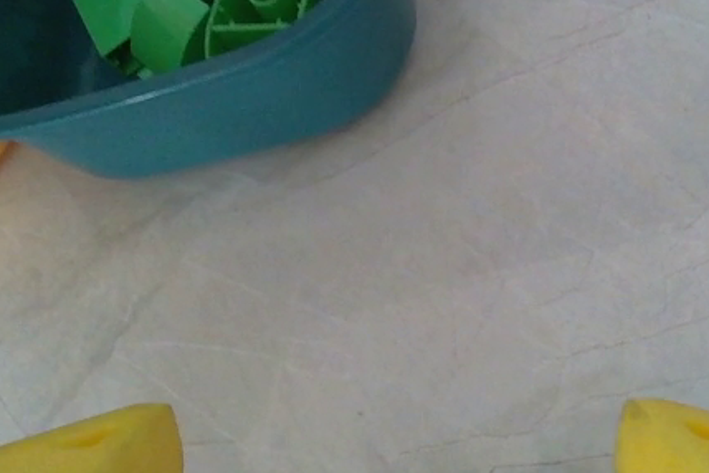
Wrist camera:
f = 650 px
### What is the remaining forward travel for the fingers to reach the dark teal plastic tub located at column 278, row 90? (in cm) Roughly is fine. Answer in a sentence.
To be level with the dark teal plastic tub located at column 278, row 90, the gripper must still advance 10 centimetres.

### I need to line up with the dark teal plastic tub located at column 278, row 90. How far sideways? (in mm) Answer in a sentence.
In the left-right direction, the dark teal plastic tub located at column 278, row 90 is displaced from the claw by 31 millimetres to the left.

